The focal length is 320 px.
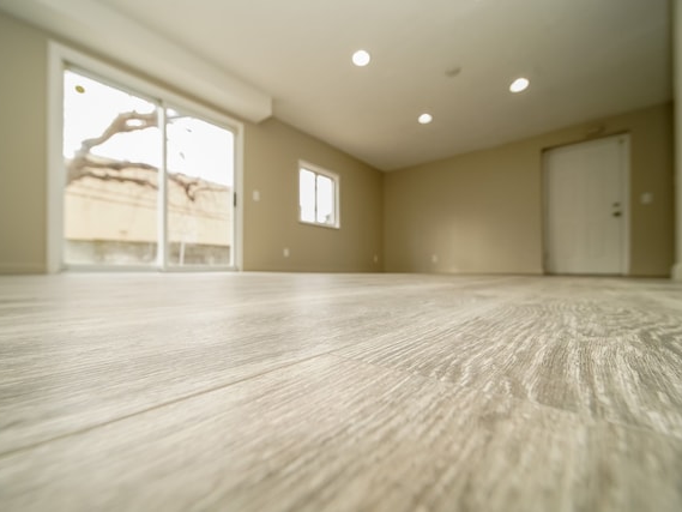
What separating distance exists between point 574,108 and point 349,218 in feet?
11.0

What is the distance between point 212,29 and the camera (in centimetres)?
265

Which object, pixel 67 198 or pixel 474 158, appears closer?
pixel 67 198

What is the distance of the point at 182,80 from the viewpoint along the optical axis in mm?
3056

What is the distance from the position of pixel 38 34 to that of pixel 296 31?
1.93 m

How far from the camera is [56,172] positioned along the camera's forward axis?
2394 mm

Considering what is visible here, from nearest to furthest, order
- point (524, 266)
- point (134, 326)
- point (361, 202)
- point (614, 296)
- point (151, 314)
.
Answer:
point (134, 326) < point (151, 314) < point (614, 296) < point (524, 266) < point (361, 202)

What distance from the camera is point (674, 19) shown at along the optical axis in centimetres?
235

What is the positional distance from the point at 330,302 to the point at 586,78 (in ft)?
13.9

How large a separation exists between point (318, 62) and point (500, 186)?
3386 mm

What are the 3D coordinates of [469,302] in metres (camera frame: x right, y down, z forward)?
(0.25, 0.09, 0.63)

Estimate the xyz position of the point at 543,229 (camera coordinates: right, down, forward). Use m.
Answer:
(2.93, -0.38, 4.63)

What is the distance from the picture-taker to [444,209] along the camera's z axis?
5.56m

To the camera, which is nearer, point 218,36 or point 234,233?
point 218,36

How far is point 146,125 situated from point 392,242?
14.3 feet

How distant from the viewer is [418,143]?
496 cm

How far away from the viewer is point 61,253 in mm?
2425

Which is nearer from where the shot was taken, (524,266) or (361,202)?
(524,266)

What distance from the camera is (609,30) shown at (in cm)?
270

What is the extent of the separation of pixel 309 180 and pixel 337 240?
1054 mm

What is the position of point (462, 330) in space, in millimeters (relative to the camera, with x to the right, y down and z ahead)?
(128, 79, 338)

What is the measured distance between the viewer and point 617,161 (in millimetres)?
4173

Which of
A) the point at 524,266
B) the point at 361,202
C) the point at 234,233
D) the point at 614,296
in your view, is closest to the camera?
the point at 614,296
